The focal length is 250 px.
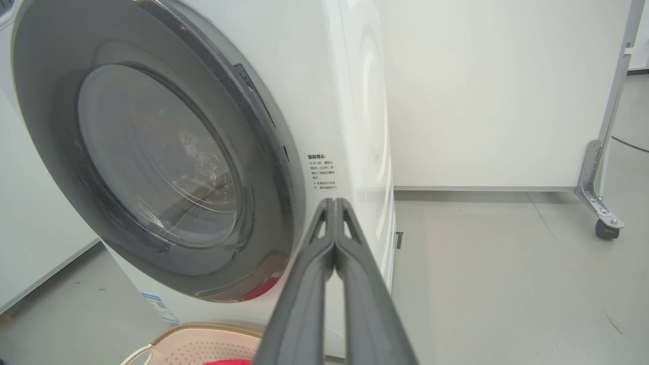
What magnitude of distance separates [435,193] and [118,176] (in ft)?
3.212

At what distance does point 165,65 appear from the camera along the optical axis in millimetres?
247

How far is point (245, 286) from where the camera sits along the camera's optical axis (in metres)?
0.377

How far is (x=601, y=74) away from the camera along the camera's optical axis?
0.597m

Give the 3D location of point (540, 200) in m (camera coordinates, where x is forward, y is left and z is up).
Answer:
(0.843, -0.732, -0.061)

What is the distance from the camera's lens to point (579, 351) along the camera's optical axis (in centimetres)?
42.6

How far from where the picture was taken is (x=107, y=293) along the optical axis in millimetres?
809

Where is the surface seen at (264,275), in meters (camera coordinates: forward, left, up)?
(0.352, 0.087, -0.132)

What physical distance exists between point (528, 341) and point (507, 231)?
36.0 centimetres

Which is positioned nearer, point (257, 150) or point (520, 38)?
point (257, 150)

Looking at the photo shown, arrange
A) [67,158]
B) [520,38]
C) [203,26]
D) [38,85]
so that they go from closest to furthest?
[203,26] → [38,85] → [67,158] → [520,38]

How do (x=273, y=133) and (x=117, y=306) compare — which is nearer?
(x=273, y=133)

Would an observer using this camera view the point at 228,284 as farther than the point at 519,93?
No

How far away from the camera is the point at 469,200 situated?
920mm

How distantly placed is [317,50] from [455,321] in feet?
1.948

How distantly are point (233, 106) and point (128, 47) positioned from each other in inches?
4.99

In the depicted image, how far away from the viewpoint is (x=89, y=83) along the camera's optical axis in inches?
13.44

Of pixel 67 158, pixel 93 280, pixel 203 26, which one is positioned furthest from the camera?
pixel 93 280

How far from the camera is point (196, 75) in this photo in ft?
0.781

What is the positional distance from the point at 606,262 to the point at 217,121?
901mm

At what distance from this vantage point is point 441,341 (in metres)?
0.496

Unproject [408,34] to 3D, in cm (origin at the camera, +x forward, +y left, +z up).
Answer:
(68.7, -21.8, 38.8)

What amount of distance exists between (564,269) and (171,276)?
2.877 ft
